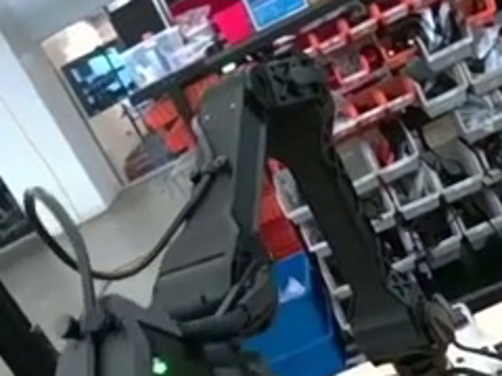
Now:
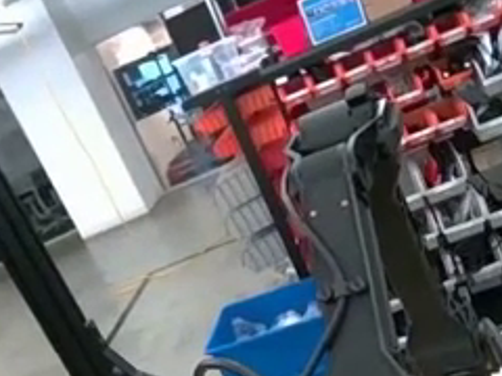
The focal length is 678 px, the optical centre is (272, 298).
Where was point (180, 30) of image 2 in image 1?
[126, 22]
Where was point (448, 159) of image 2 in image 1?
[399, 138]
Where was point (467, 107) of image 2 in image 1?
[414, 84]
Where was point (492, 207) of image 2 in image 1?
[446, 182]
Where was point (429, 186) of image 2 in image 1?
[382, 166]
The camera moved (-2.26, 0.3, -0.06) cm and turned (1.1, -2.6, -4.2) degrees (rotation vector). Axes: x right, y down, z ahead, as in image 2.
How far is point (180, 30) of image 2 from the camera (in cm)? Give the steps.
Match in image 1: (126, 22)
Lens distortion: small
Corrected for the turn = (126, 22) rotated by (-1.1, 2.6, 4.2) degrees = (179, 31)
Shift in x = 179 - 180 = -1 px, too small to triangulate
Depth by eye ≈ 456.5 cm
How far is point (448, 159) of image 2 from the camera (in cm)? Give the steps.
Match in image 1: (399, 138)
Lens distortion: small
Corrected for the turn = (399, 138) rotated by (-1.1, 2.6, 4.2) degrees = (442, 161)
Shift in x = 442 - 448 = -6 px, too small to triangulate
Depth by eye ≈ 230.6 cm
